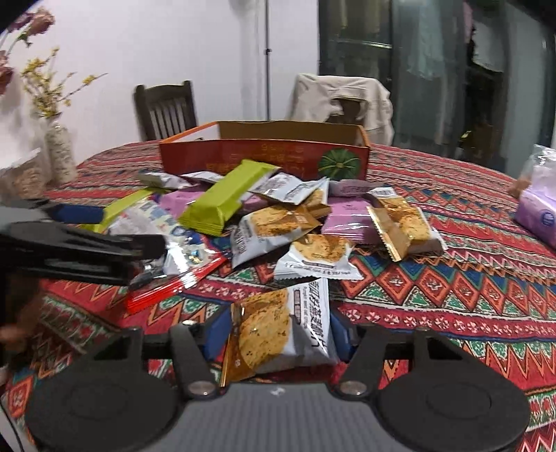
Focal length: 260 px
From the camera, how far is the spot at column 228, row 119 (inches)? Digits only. 62.7
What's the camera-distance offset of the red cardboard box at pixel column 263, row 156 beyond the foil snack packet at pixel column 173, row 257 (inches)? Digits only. 5.7
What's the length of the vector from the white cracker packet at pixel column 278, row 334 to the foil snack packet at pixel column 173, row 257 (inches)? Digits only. 4.4
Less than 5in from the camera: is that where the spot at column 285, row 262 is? nope
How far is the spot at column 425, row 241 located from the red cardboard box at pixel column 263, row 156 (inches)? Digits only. 9.1
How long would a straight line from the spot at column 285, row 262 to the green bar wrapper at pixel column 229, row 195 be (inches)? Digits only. 4.0
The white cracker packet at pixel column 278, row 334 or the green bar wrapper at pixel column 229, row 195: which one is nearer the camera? white cracker packet
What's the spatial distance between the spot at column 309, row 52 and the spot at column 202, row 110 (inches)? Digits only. 36.4
